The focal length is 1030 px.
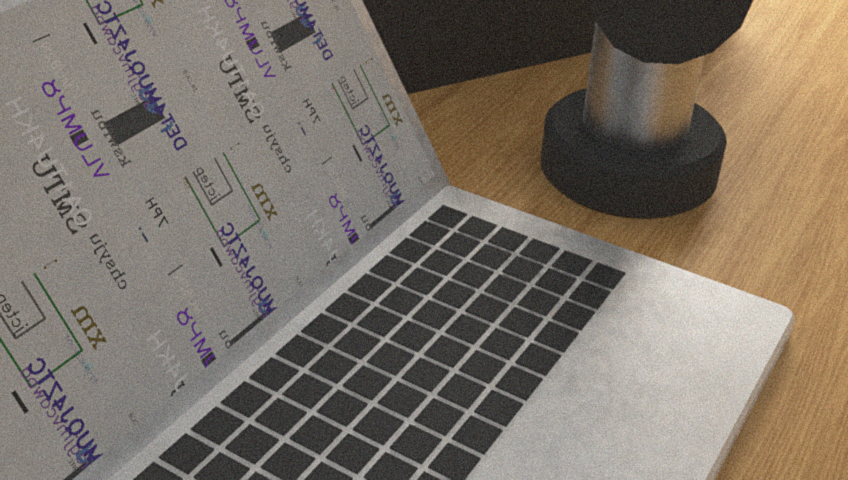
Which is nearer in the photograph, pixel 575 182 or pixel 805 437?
pixel 805 437

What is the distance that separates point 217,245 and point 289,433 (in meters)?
0.094

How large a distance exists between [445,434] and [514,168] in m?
0.241

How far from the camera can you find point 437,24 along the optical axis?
0.692 m

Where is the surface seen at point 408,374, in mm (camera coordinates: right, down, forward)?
(-7, 61, 467)

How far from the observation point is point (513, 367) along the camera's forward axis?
0.473 metres

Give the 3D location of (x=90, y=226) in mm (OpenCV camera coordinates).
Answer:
(-138, -6, 425)

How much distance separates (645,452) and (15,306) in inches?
10.29

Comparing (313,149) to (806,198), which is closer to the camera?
(313,149)

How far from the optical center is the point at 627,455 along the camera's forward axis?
0.432 metres

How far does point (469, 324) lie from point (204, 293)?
4.97 inches

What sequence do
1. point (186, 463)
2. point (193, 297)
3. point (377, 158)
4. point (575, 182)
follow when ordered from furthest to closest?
point (575, 182), point (377, 158), point (193, 297), point (186, 463)

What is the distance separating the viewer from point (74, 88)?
0.429m

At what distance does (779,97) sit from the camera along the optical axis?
0.724 meters

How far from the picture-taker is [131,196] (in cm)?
44.2

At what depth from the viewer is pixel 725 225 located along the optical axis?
1.947 feet

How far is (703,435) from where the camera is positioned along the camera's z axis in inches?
17.44
